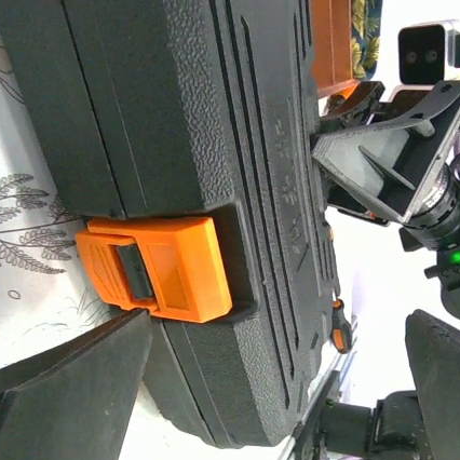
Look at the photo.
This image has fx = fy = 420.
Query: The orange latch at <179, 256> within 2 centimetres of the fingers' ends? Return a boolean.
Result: false
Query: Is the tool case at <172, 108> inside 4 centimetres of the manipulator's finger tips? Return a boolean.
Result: false
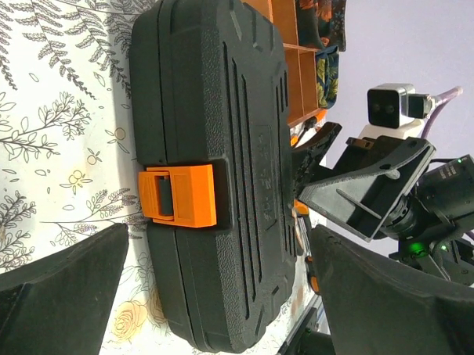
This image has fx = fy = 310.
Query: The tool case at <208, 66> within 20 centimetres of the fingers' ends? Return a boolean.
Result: true
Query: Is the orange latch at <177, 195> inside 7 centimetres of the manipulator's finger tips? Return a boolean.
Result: true
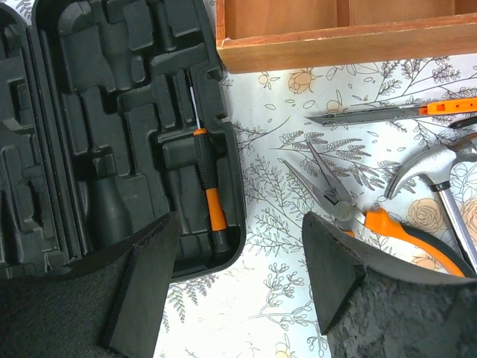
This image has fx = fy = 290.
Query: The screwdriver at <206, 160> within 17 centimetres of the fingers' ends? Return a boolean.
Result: true
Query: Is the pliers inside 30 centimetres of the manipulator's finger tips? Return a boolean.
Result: true
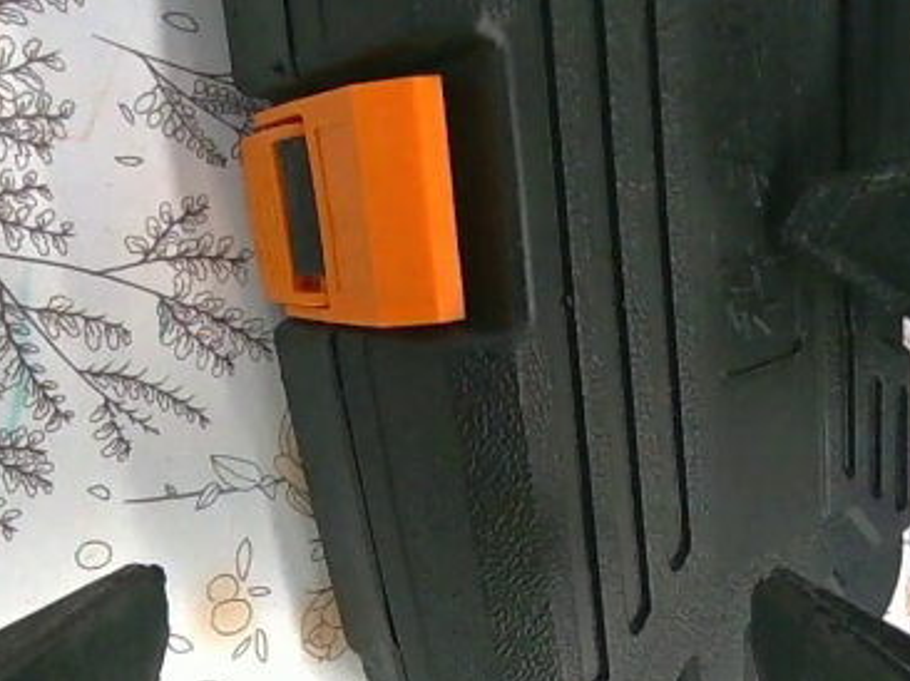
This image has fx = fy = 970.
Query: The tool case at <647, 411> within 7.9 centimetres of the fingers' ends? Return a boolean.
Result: true
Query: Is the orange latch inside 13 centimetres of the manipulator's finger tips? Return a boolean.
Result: true
